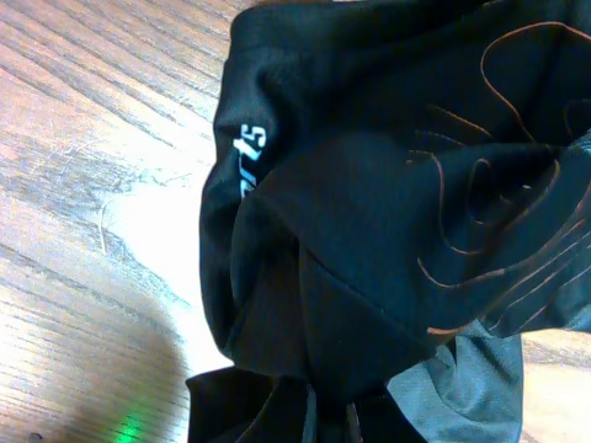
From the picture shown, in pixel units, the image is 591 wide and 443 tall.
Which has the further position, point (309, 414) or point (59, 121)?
point (59, 121)

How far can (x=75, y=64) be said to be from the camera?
15.5 centimetres

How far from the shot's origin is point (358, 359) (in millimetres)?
82

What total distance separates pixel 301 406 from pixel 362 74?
0.125 meters

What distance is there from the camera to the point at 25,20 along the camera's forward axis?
0.151m

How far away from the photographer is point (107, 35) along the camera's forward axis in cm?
15.1

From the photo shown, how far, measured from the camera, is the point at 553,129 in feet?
0.502

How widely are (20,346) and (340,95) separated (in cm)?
19.1

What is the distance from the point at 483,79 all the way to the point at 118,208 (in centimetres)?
15.7

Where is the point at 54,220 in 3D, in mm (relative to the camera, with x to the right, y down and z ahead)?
(-102, 0, 178)

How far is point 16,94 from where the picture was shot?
6.31 inches

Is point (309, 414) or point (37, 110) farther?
point (37, 110)

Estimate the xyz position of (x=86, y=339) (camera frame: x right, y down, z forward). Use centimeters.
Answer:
(-9.9, 5.6, 19.9)

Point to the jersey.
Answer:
[450,222]

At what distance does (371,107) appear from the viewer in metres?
0.154

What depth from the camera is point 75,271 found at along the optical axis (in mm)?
186

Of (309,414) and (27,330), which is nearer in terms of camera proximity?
(309,414)

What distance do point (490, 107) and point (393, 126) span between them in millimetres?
39
